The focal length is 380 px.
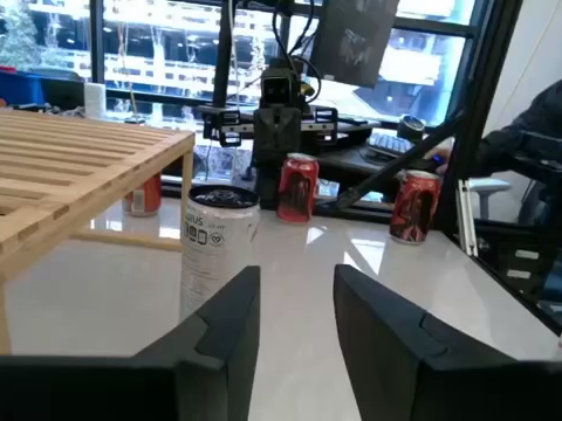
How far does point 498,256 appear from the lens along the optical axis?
79.7 centimetres

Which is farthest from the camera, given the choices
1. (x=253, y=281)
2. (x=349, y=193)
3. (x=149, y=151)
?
(x=349, y=193)

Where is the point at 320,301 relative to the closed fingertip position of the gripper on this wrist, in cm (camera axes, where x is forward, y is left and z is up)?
(35.1, -4.3, -9.0)

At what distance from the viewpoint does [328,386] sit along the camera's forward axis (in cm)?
32.8

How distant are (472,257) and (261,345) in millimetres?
460

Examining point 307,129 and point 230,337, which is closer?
point 230,337

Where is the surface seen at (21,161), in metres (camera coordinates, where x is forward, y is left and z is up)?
(0.251, 0.180, 0.034)

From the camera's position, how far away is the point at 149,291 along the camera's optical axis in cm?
42.5

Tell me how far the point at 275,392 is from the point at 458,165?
0.604 metres

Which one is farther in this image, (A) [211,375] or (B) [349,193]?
(B) [349,193]

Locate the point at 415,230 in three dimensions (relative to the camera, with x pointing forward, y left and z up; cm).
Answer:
(67.5, -23.3, -3.6)

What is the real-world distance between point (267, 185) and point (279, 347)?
43.2 cm

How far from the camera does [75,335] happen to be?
1.109 ft

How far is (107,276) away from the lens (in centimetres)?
44.2

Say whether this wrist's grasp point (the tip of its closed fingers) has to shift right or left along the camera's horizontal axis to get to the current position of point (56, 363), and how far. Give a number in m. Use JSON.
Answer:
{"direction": "left", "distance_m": 0.025}

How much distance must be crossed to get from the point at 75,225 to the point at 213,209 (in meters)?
0.090

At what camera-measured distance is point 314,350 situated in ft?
1.216

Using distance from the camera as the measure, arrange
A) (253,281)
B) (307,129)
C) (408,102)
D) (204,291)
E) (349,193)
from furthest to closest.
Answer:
(408,102) > (349,193) > (307,129) > (204,291) > (253,281)

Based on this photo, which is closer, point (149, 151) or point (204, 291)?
point (204, 291)

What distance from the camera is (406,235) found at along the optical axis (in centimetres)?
68.0

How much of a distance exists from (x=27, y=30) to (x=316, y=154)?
4.849 ft

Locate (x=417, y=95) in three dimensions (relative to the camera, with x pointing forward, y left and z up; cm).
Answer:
(178.2, -62.5, 53.1)

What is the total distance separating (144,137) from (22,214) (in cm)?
25.0

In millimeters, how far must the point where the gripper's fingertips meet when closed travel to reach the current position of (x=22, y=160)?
237

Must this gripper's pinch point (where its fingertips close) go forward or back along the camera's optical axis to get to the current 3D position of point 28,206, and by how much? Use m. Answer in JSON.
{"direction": "forward", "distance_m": 0.068}

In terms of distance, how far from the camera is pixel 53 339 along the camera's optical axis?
329 mm

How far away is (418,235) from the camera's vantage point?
0.678 m
